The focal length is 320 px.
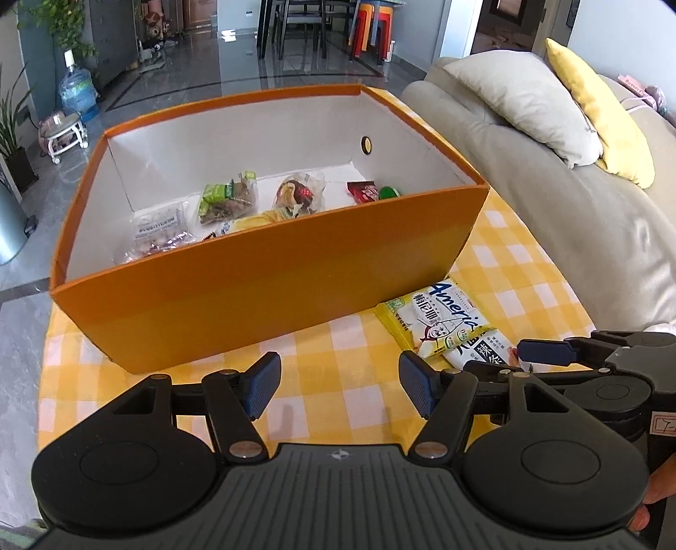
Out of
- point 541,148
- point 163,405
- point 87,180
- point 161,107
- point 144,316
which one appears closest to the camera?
point 163,405

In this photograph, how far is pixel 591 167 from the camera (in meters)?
0.54

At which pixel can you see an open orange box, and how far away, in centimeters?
[271, 292], 19.4 centimeters

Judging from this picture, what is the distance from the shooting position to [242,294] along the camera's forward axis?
0.18m

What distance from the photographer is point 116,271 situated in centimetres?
12.8

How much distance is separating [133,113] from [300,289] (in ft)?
6.87

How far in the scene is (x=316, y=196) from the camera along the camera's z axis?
0.999ft

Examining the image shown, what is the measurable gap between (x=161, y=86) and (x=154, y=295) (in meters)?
2.55

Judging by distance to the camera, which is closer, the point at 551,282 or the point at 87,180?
the point at 87,180

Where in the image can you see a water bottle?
[78,91]

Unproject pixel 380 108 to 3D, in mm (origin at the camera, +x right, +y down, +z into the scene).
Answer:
(43, -186, 298)

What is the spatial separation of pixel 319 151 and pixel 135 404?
0.35m

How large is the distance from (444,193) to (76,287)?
0.22m

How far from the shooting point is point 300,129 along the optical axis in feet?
1.08

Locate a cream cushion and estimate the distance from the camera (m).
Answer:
(524, 102), 0.536 m

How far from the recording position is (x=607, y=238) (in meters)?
0.40

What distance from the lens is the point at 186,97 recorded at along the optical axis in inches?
62.72

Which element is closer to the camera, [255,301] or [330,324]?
[255,301]

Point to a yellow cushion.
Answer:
(600,110)

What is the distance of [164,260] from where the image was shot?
0.453 ft

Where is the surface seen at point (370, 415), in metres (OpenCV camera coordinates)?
(0.022, 0.094, 0.211)

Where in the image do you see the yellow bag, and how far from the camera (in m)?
(440, 322), 0.245 m
